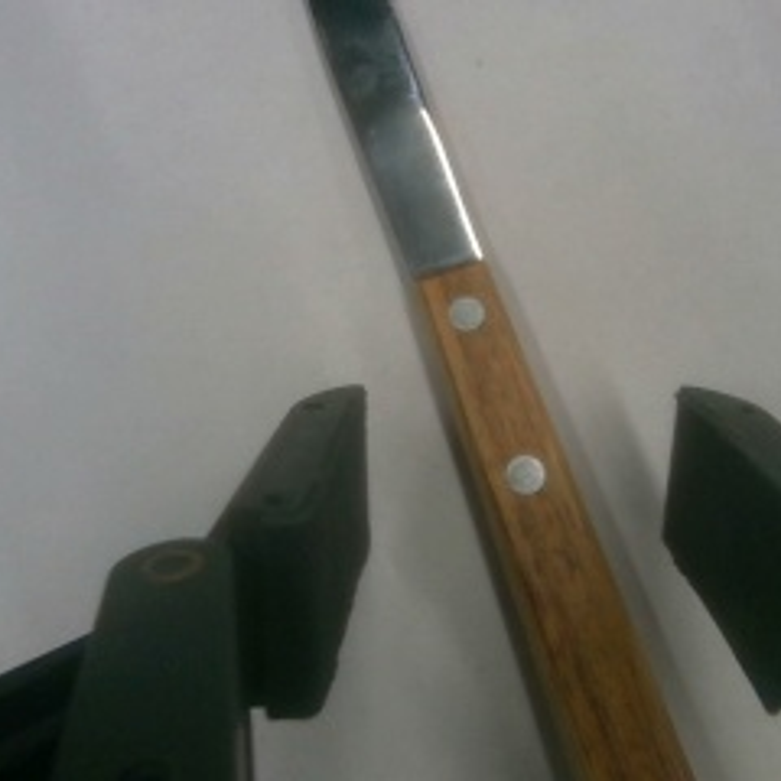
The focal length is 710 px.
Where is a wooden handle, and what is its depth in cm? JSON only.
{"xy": [610, 724], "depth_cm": 8.5}
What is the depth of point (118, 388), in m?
0.12
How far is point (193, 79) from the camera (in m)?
0.14
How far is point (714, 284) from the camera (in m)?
0.13
